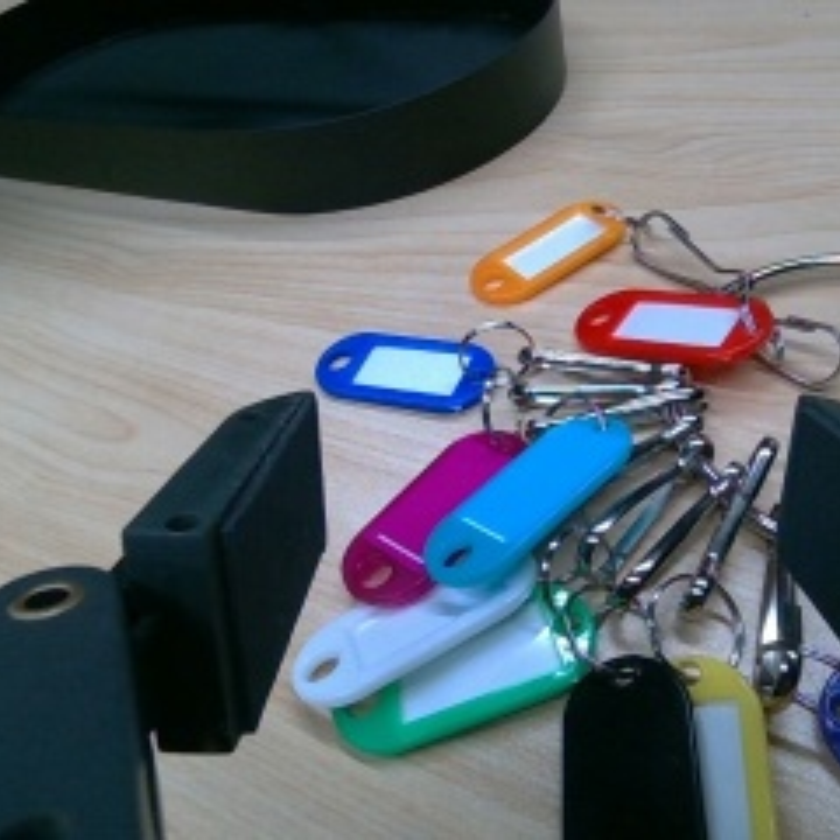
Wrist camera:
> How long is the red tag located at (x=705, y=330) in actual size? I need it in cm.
4.6
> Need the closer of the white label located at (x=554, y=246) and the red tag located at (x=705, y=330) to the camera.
red tag
